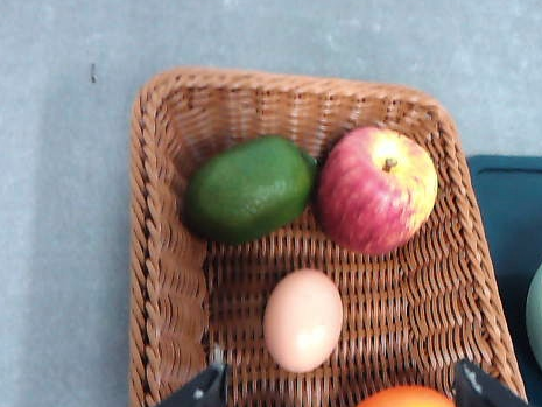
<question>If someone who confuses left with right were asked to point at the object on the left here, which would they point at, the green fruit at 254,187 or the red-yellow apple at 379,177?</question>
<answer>the red-yellow apple</answer>
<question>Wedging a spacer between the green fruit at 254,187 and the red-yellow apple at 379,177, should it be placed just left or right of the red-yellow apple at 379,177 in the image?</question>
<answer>left</answer>
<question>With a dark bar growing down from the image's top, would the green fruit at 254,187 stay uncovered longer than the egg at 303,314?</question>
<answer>no</answer>
